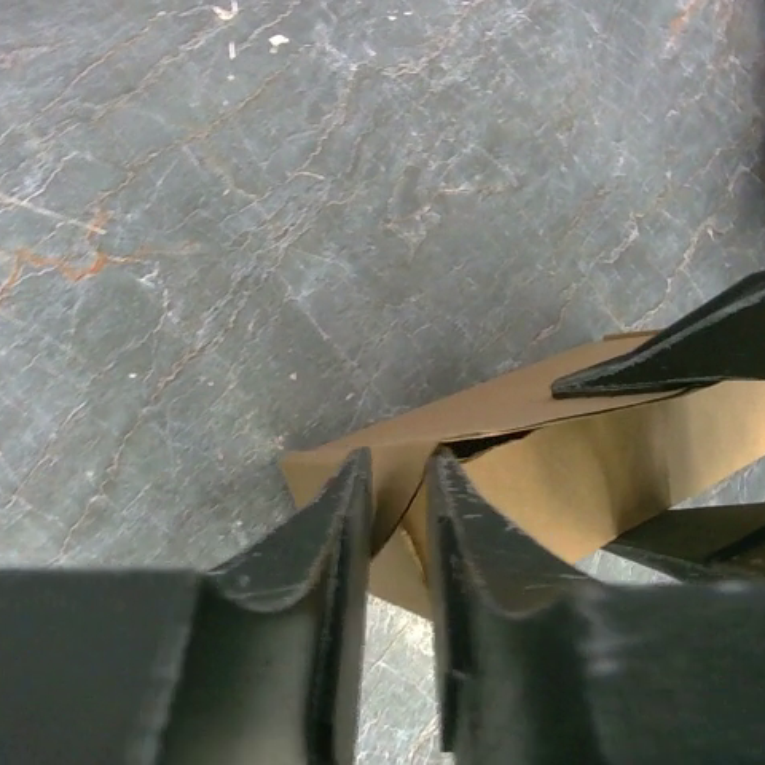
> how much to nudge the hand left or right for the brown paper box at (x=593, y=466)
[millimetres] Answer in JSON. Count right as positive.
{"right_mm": 61}
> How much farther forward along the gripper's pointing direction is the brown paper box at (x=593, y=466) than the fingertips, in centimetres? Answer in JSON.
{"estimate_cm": 2.4}
